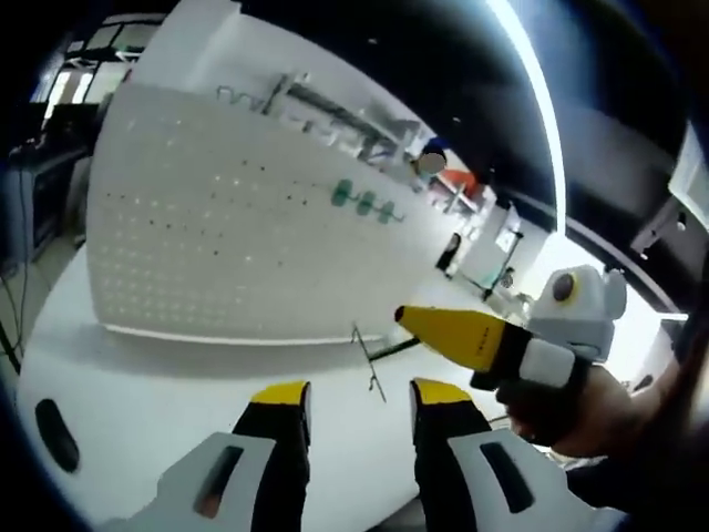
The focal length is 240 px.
In this image, the spot at pixel (x=370, y=75) is behind the spot at pixel (x=491, y=341) by roughly 2163 mm.
The distance of the spot at pixel (x=507, y=381) from the spot at pixel (x=421, y=140) is about 3196 mm.
In the depth comparison of the spot at pixel (x=421, y=140) and the spot at pixel (x=507, y=381), the closer one is the spot at pixel (x=507, y=381).
